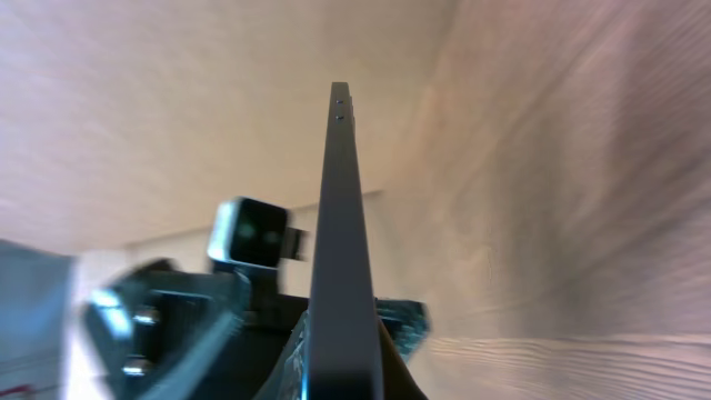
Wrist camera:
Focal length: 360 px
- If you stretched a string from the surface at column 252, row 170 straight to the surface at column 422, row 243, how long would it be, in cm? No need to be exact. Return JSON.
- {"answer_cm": 33}
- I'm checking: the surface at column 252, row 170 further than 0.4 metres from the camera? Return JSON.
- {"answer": true}
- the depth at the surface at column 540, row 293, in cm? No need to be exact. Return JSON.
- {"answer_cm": 35}
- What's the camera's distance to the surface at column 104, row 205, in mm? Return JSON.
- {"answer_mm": 667}
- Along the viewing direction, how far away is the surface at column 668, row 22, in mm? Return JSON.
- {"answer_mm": 199}
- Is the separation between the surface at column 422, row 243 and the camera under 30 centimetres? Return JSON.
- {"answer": false}
